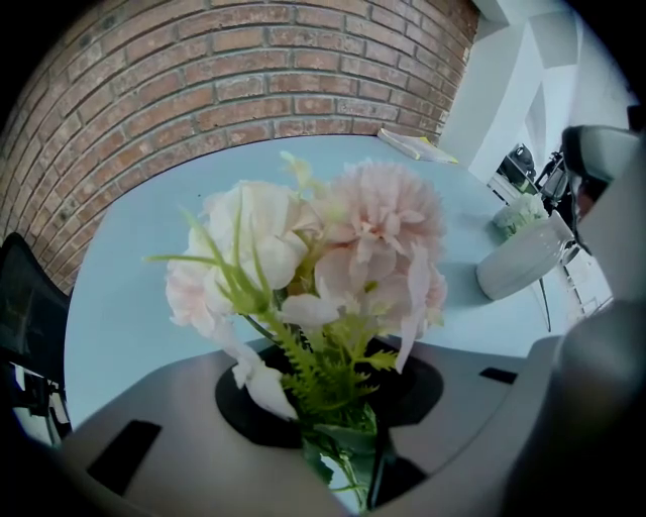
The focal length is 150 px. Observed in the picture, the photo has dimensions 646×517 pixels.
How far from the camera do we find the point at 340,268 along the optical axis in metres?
0.066

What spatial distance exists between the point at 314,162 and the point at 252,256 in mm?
281

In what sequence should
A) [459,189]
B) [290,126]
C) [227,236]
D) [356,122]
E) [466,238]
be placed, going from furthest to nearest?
[356,122] → [290,126] → [459,189] → [466,238] → [227,236]

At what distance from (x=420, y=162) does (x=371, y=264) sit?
45.1 centimetres

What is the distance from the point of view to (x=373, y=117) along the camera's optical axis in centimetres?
37.5

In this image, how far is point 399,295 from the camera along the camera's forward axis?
6.8 cm

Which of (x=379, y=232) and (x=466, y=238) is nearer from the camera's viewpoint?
(x=379, y=232)

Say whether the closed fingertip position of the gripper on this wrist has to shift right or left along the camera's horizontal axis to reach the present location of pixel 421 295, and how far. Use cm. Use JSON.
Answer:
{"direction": "right", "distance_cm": 3.7}

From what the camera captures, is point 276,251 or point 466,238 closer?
point 276,251

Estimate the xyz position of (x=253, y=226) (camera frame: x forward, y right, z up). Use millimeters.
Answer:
(61, -31, 13)

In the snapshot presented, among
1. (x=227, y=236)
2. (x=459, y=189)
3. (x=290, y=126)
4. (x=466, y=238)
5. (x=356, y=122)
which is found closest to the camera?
(x=227, y=236)

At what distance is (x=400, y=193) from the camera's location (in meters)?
0.068

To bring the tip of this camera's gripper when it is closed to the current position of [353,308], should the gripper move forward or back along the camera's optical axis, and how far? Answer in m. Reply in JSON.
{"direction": "back", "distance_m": 0.043}

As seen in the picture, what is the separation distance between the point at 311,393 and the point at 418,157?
519mm

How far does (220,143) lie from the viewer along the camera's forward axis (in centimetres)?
28.9

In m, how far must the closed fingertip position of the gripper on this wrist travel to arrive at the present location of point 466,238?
0.244

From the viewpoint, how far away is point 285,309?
0.206 ft

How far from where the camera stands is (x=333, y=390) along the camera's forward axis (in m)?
0.066

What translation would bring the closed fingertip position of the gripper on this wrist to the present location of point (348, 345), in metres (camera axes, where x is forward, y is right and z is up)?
(-0.042, 0.003, 0.010)

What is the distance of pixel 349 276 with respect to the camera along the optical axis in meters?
0.067

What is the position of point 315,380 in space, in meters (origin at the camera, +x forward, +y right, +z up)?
(0.064, -0.005, -0.063)

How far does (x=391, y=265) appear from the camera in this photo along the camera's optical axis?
0.068m

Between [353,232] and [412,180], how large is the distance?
0.043 metres

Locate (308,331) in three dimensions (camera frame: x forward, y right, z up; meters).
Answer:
(0.066, -0.008, -0.035)

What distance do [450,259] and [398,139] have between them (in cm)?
45.0

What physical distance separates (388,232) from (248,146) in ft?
1.396

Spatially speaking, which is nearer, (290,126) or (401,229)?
(401,229)
